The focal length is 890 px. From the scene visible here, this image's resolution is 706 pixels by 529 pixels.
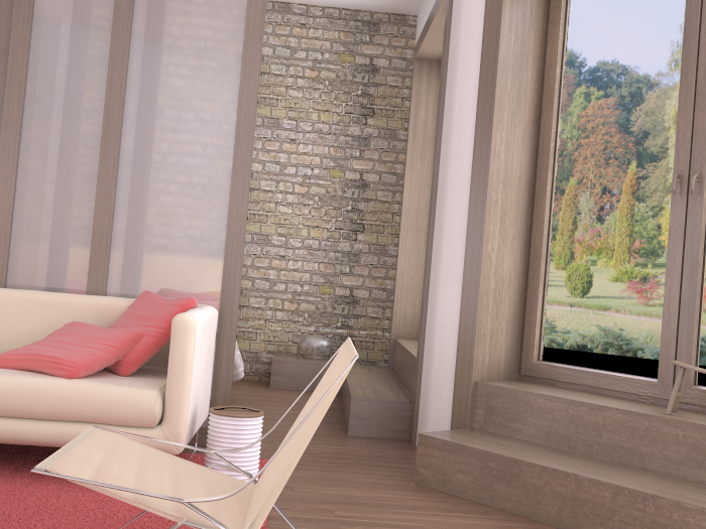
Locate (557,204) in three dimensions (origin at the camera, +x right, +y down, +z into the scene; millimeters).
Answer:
(1088, -322, 4729)

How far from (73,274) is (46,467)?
2460 mm

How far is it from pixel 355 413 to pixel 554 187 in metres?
1.81

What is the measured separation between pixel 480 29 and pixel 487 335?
162cm

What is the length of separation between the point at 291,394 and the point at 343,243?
1434 millimetres

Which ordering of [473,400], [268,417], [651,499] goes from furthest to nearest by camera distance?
1. [268,417]
2. [473,400]
3. [651,499]

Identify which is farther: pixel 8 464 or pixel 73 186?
pixel 73 186

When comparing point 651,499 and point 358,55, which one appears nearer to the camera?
point 651,499

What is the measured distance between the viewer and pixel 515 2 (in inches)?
183

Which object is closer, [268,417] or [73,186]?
[73,186]

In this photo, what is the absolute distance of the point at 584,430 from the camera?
162 inches

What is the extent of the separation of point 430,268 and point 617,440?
169 centimetres

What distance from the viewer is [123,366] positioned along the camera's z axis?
13.1ft

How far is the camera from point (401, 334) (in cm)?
723

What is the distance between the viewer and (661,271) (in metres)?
4.27

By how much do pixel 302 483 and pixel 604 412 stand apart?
141 centimetres

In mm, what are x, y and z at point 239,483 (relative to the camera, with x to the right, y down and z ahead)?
(-382, 738, 3049)

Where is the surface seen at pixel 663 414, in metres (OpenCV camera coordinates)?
(1.36, 0.66, 3.89)

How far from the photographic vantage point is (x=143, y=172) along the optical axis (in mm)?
4778

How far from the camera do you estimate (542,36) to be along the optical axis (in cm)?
483

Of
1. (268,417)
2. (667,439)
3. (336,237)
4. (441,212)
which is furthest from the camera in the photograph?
(336,237)

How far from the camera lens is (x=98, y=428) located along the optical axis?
10.1 ft

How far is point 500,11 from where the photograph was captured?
459 cm
